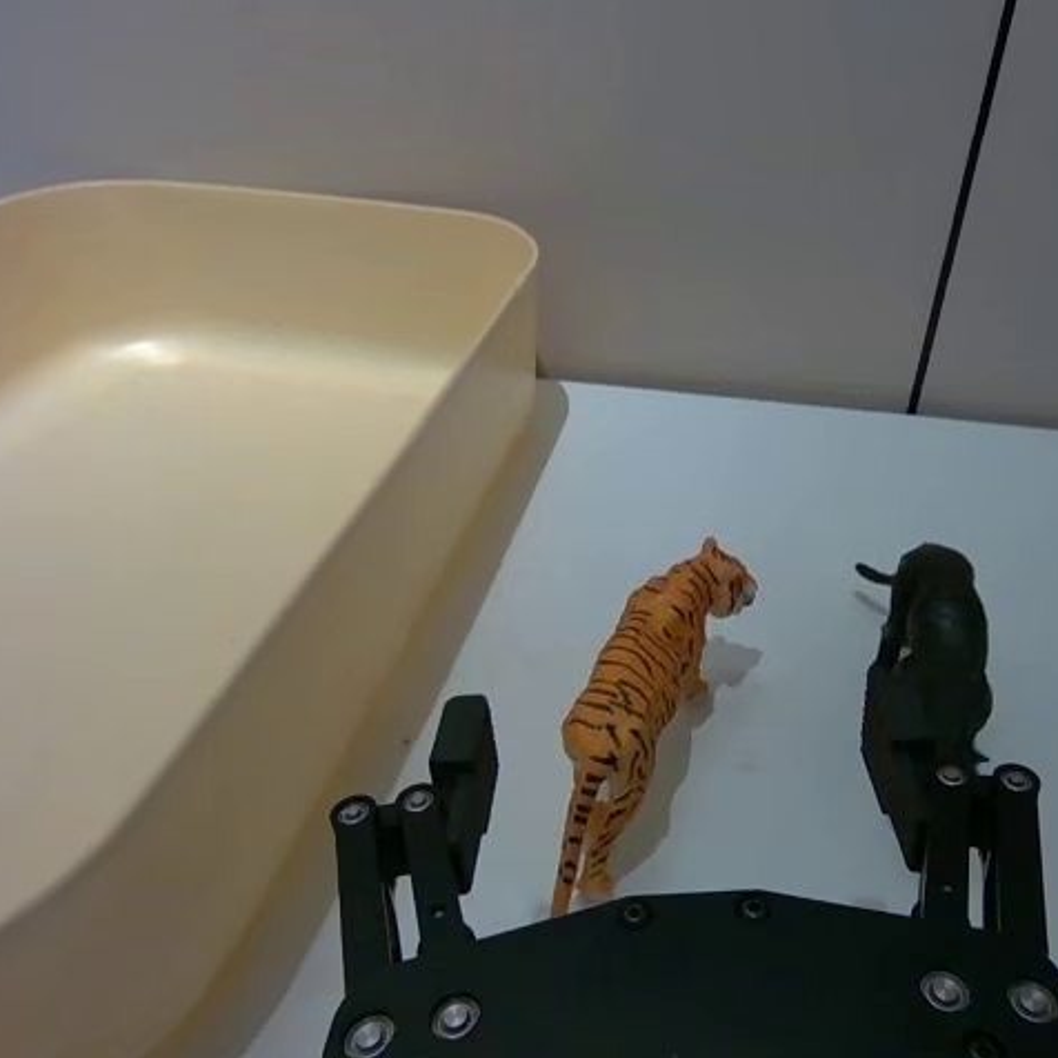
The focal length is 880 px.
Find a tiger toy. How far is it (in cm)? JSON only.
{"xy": [647, 661], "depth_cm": 22.6}
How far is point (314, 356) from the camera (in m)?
0.427
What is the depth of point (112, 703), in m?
0.278
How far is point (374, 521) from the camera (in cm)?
23.3
